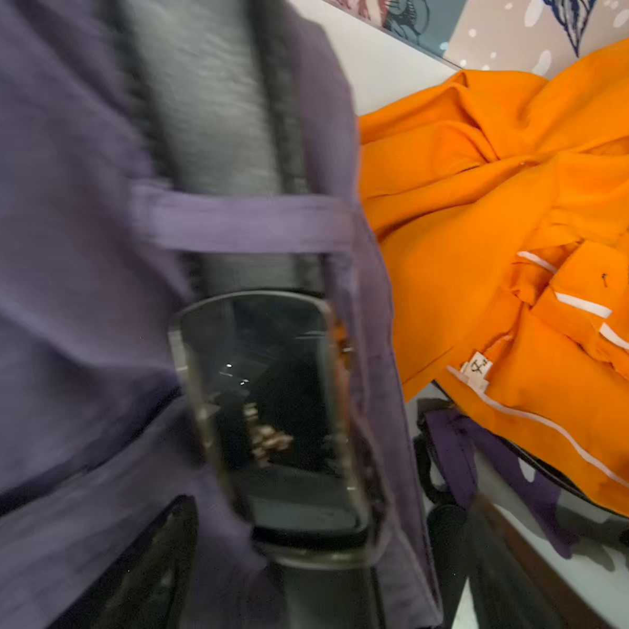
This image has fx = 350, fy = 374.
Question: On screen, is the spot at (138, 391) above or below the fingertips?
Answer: The spot at (138, 391) appears above the fingertips in the photo.

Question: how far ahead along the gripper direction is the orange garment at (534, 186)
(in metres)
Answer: In the gripper's forward direction, the gap from the tips to the orange garment at (534, 186) measures 0.220 m.

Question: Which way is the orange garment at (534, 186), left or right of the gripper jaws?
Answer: The orange garment at (534, 186) lies to the gripper's right.

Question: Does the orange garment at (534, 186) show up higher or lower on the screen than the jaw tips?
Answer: The orange garment at (534, 186) is higher in the picture.

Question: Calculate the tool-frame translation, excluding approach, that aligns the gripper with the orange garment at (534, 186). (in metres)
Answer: The sideways and vertical offset from the gripper's axis to the orange garment at (534, 186) is 0.153 m to the right and 0.046 m up.

